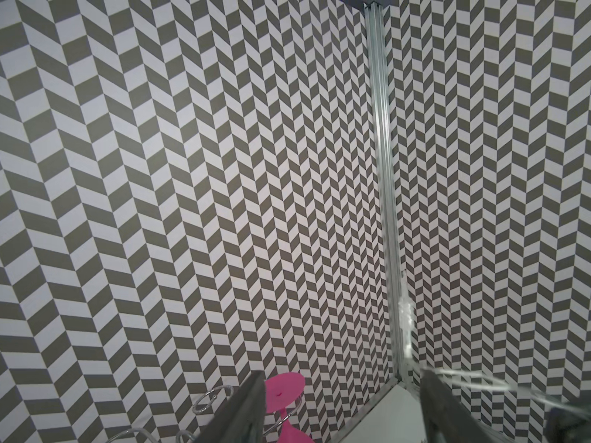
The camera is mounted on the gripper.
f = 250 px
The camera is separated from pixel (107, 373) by 36.4 cm.
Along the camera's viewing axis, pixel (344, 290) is 60.9 cm out.
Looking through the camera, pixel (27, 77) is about 30.6 cm away.
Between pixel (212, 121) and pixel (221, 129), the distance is 1.7 cm.
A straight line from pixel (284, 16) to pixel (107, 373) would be 60.8 cm long.
